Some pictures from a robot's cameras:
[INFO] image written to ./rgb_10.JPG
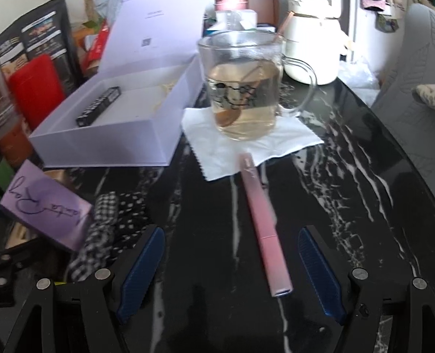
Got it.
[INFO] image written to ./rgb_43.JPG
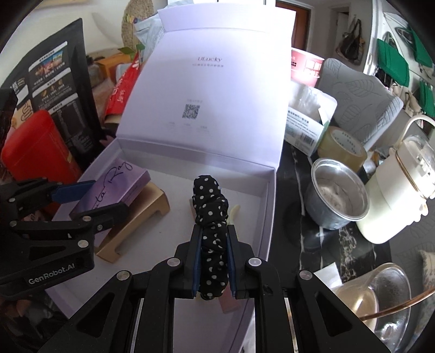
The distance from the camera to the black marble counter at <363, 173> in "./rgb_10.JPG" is 7.5 inches.
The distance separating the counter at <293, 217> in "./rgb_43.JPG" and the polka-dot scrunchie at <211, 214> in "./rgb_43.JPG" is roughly 5.4 inches.
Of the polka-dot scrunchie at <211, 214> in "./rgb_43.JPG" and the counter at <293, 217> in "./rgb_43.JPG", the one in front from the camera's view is the polka-dot scrunchie.
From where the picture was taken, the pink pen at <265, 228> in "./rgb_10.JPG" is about 6.2 inches away.
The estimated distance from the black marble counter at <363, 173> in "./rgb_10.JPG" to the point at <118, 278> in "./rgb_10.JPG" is 8.8 inches.
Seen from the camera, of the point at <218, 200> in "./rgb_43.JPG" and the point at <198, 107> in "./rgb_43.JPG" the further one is the point at <198, 107> in "./rgb_43.JPG".
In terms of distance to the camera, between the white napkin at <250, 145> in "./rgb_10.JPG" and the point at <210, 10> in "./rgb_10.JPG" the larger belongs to the point at <210, 10> in "./rgb_10.JPG".
